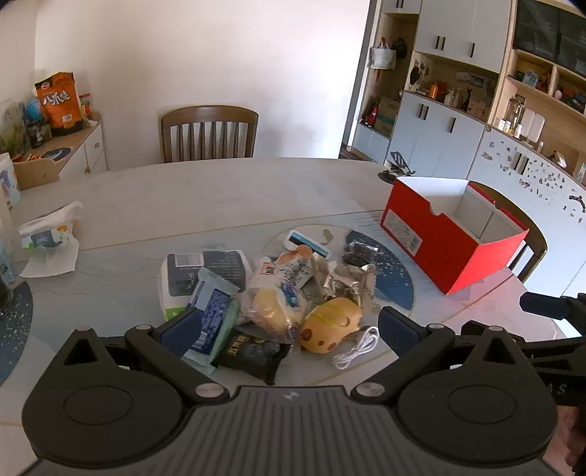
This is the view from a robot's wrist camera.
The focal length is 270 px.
(1) If a scanner bar swept this photo starting at its right side, which would it pass over sooner, the silver foil wrapper or the blue-and-white packet @ column 210, row 315?
Solution: the silver foil wrapper
(2) A gripper sweeps horizontally across the image from the right edge to the left edge. Which does it pass first, the blue-and-white packet @ column 210, row 315 or the silver foil wrapper?
Solution: the silver foil wrapper
(3) After mirroring the image top-to-bottom, is the open red box @ column 454, row 238 on the right or left side?
Solution: right
